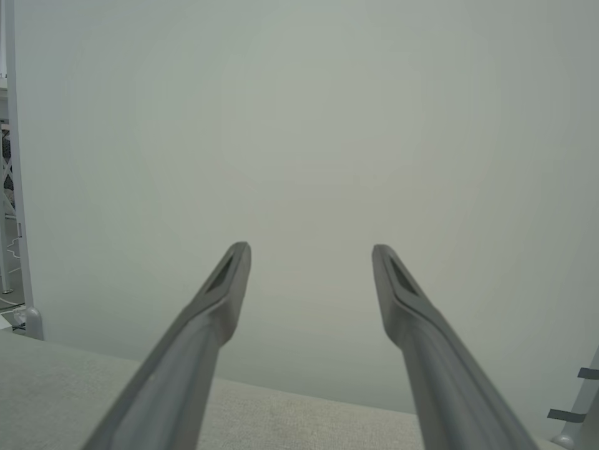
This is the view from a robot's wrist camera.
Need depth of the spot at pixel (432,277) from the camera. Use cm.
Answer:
48.2 cm
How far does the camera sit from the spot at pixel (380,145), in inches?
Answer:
18.2 in
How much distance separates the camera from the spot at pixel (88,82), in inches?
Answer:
21.4 in
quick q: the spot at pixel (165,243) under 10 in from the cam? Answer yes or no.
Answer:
no
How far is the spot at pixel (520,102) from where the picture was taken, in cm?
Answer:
41.7 cm
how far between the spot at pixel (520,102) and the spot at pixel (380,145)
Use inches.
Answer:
7.7 in
